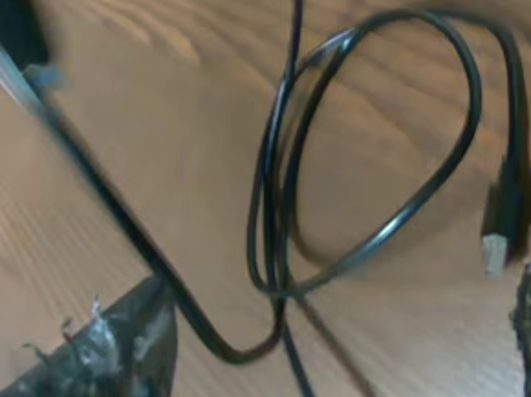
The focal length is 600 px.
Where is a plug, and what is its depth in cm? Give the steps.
Location: (509, 213)
Edges: (500, 271), (520, 156)
Apparent size = √((520 − 500)² + (271 − 156)²) = 117 px
Real size ≈ 4.3 cm
Depth = focal length × real size ÷ apparent size = 600 × 4.3 ÷ 117 = 22.1 cm
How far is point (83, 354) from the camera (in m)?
0.072
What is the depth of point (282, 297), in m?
0.266
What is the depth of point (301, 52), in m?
0.310
